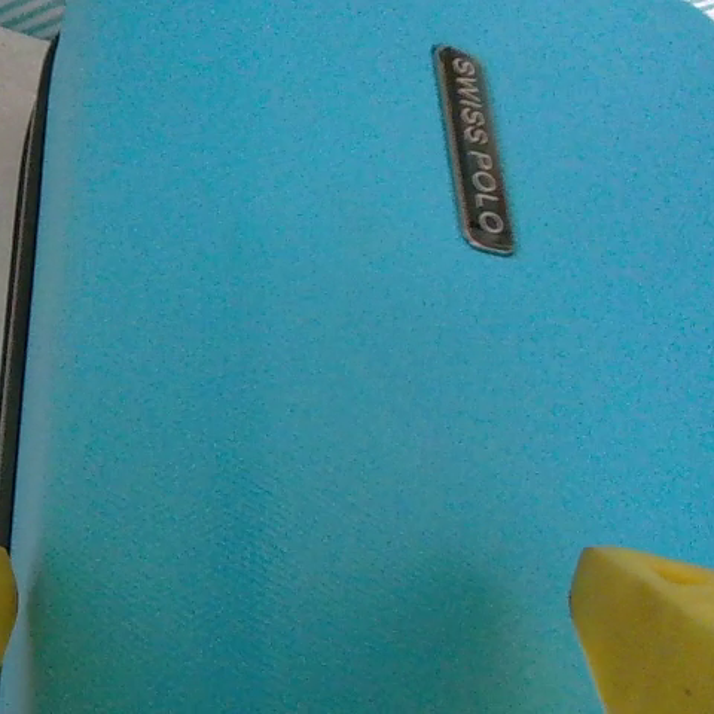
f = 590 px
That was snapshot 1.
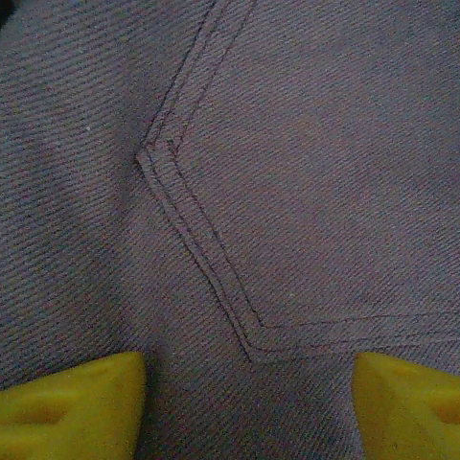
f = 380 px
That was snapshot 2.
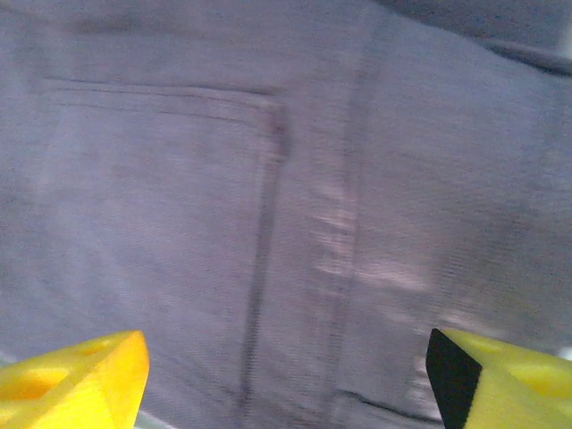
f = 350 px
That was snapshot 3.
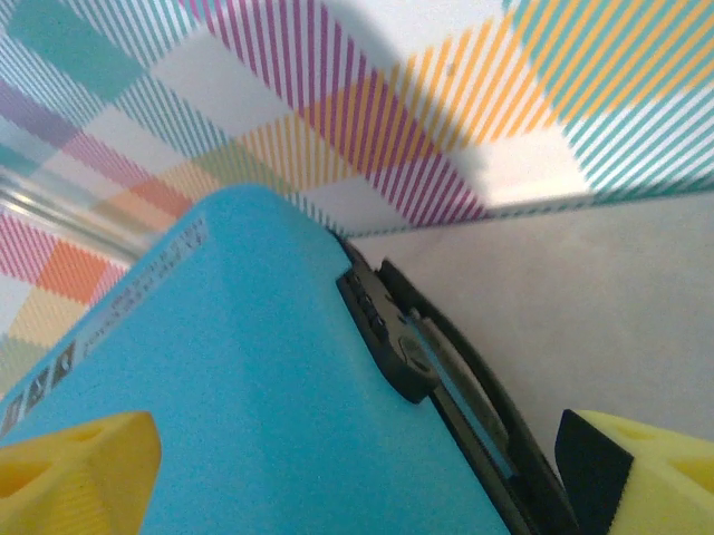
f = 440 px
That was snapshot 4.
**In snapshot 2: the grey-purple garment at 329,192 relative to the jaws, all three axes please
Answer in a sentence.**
The gripper-frame move from the fingertips to the grey-purple garment at 329,192 is 0.024 m to the right, 0.033 m up and 0.039 m forward.

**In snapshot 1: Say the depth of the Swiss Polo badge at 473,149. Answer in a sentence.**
The camera depth at the Swiss Polo badge at 473,149 is 0.149 m.

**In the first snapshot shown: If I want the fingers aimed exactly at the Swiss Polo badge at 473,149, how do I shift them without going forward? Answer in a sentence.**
For the TCP to aim directly at the Swiss Polo badge at 473,149, the required in-plane correction is 0.047 m to the right and 0.055 m up.

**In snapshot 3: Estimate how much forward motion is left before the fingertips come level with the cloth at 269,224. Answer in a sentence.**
The approach depth from the fingertips to the cloth at 269,224 is about 0.065 m.

